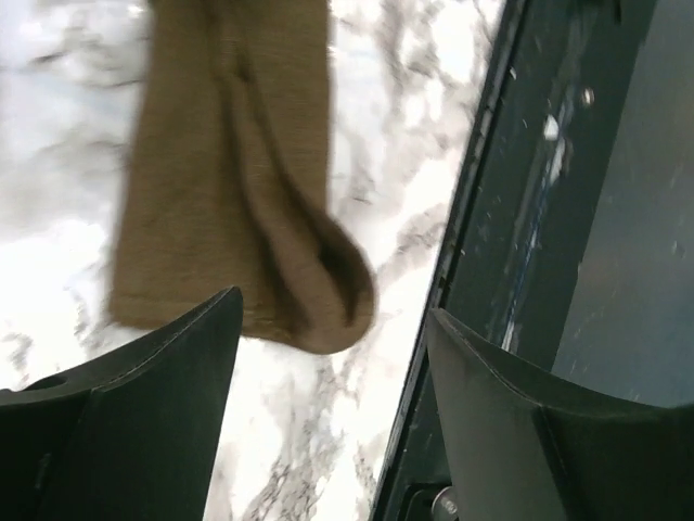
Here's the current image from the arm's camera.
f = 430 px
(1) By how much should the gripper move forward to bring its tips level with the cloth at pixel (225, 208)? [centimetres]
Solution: 8.3 cm.
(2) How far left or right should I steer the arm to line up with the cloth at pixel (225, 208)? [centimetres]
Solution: Left 5.9 cm.
